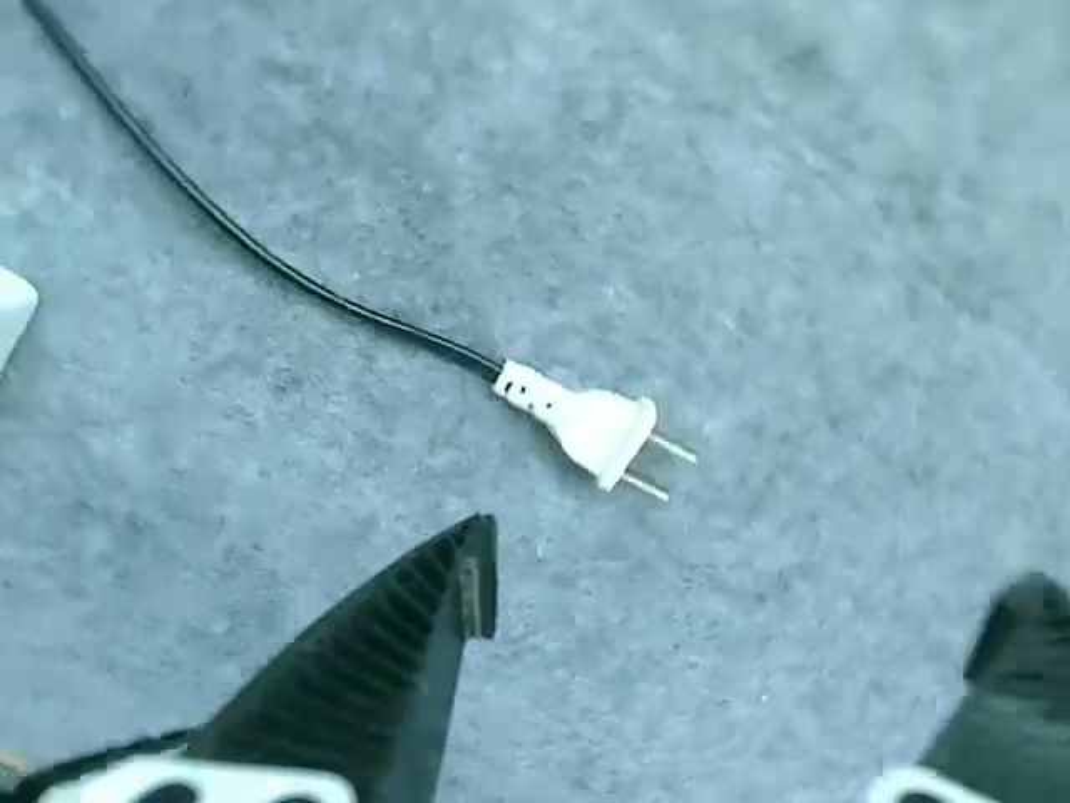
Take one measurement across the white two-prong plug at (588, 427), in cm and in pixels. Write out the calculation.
Physical size ~ 1.9 cm
Endpoints: (567, 452), (618, 395)
Apparent size = sqrt((618 - 567)**2 + (452 - 395)**2) = 76 px
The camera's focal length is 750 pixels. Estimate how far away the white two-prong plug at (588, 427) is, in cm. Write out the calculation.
Depth = focal length * physical size / apparent size = 750 * 1.9 / 76 = 18.8 cm
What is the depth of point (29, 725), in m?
0.209
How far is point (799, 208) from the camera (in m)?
0.181
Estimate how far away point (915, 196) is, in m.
0.182
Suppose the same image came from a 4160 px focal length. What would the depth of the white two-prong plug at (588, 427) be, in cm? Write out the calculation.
Depth = focal length * physical size / apparent size = 4160 * 1.9 / 76 = 104.0 cm
